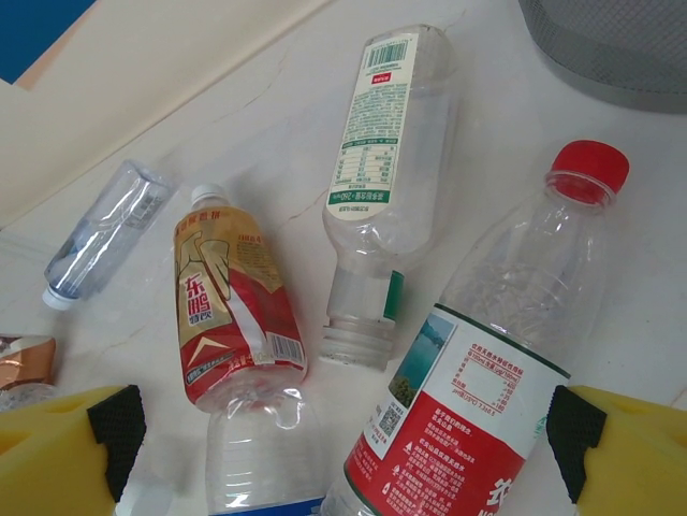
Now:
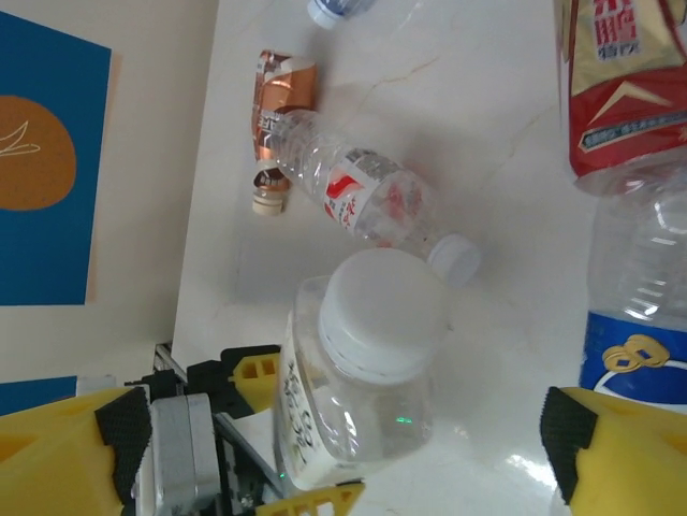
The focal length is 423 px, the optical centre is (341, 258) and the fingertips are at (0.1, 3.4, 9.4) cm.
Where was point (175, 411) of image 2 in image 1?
out of view
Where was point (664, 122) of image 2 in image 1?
[223, 359]
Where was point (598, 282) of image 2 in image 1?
[210, 488]
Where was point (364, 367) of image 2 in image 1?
out of view
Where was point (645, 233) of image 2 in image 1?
[227, 439]
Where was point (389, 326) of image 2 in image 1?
out of view
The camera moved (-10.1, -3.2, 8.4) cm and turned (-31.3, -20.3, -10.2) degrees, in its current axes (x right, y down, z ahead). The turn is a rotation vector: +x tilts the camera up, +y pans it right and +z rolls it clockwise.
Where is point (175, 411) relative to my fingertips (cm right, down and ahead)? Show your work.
Match in image 1: out of view, so can't triangulate
Depth by eye ≈ 17.5 cm
Right of the camera = (x − centre x) × depth / focal length = (175 − 341) × 17.5 / 423 = -6.9 cm
Down from the camera = (y − centre y) × depth / focal length = (411 − 258) × 17.5 / 423 = 6.3 cm
Offset = (right, down, depth) − fingertips = (-6.9, 6.3, 17.5) − (0.1, 3.4, 9.4) = (-7.0, 2.9, 8.1) cm
Between the fingers? no
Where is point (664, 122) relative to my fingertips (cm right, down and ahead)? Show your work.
Match in image 1: (223, 359)
Lens distortion: small
Without the rotation = (223, 359) rotated by (31.3, 20.3, 10.2) degrees = (383, 112)
Parallax in x = 383 − 664 = -281 px
Pixels from centre = 383 − 341 = 42 px
Depth = (focal length × move right − pixels from centre × move ahead) / parallax = (423 × (-10.1) − 42 × 8.4) / (-281) = (-4272.3 − 352.8) / (-281) = -4625.1 / (-281) = 16.5 cm
Right of the camera ≈ 12.8 cm
Down from the camera ≈ -5.3 cm
Offset = (right, down, depth) − fingertips = (12.8, -5.3, 16.5) − (0.1, 3.4, 9.4) = (12.7, -8.7, 7.1) cm
Between the fingers? no
